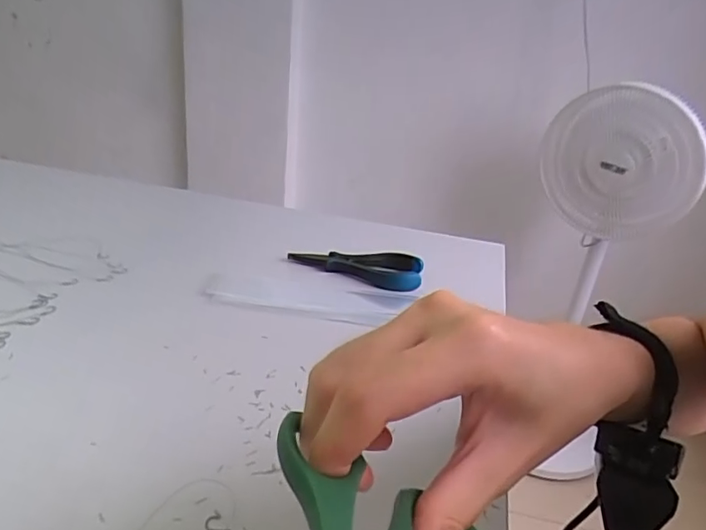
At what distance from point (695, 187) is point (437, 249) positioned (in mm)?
678

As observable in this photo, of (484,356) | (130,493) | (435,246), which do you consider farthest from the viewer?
(435,246)

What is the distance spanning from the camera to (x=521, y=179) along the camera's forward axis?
3.610 ft

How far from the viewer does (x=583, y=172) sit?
115.7 centimetres

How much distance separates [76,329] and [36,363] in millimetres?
39

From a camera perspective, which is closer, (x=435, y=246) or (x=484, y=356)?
(x=484, y=356)

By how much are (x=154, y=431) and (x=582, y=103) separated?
1.082 meters

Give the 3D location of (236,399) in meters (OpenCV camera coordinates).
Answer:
(-0.069, 0.080, 0.321)

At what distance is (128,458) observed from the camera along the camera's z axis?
27.3cm

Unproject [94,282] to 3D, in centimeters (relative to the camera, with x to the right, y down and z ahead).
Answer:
(-20.7, 1.4, 43.1)

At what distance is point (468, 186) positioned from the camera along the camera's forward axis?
1042 millimetres

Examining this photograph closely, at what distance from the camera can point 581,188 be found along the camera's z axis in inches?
46.40

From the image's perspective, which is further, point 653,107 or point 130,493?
point 653,107

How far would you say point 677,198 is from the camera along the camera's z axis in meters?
1.006

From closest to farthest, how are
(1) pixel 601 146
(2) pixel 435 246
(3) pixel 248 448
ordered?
(3) pixel 248 448 < (2) pixel 435 246 < (1) pixel 601 146

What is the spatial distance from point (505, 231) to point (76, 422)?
3.318ft

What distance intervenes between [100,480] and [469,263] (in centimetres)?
45.9

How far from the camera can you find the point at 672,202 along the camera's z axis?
100.5 cm

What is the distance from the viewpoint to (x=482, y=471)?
0.174 metres

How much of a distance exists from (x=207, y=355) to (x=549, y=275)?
42.63 inches

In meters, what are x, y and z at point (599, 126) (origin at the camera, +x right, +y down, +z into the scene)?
(0.528, -0.296, 1.140)

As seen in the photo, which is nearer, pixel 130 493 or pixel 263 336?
pixel 130 493

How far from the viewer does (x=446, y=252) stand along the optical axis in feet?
2.019
